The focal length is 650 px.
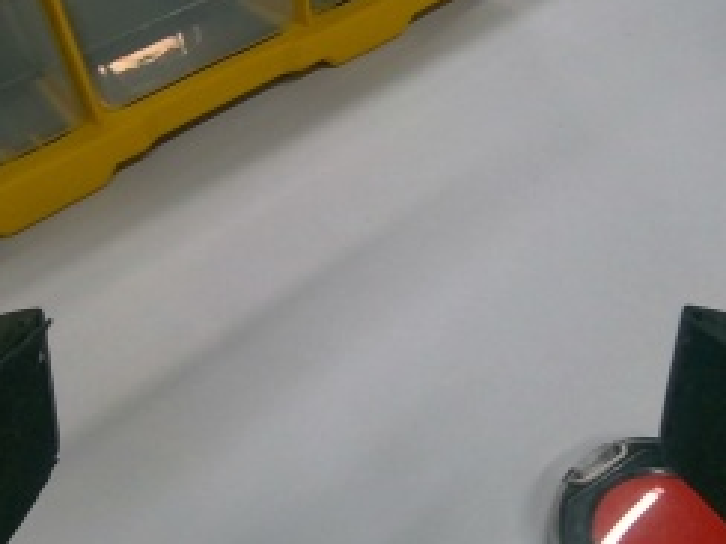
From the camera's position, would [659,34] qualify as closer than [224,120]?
No

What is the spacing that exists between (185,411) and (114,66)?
160 mm

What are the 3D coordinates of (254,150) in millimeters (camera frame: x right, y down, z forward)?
(-52, -57, 302)

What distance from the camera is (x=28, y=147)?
0.262 m

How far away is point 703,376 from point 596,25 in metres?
0.330

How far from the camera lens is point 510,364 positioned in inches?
8.55

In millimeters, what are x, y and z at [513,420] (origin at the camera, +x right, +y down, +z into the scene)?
(45, 46, 203)

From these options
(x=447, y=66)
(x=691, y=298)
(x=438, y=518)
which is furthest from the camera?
(x=447, y=66)

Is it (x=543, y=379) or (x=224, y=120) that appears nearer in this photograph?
(x=543, y=379)

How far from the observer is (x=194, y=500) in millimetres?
184

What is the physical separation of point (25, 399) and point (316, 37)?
0.289 metres

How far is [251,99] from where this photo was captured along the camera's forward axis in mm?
332

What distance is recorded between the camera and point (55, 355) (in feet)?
0.724

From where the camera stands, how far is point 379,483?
189mm

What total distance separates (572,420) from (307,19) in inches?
9.17

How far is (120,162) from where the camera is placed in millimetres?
298

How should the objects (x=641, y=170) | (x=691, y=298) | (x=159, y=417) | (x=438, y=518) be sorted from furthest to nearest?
(x=641, y=170), (x=691, y=298), (x=159, y=417), (x=438, y=518)

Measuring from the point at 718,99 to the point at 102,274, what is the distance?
286mm

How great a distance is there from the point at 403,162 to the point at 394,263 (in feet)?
0.205

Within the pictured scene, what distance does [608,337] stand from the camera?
0.225 m

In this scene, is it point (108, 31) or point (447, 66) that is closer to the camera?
point (108, 31)

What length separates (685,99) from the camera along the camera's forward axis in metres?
0.319

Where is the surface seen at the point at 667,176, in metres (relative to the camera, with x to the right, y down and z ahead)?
(0.124, -0.039, 0.282)
